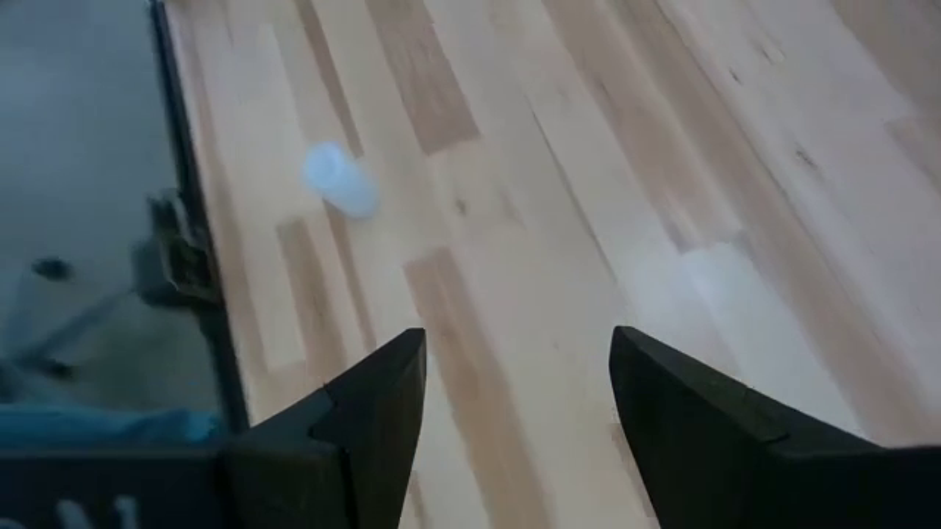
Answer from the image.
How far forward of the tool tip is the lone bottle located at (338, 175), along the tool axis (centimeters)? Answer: Approximately 21.7 cm.
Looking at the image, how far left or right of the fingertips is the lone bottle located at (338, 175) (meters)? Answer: Left 0.100 m.
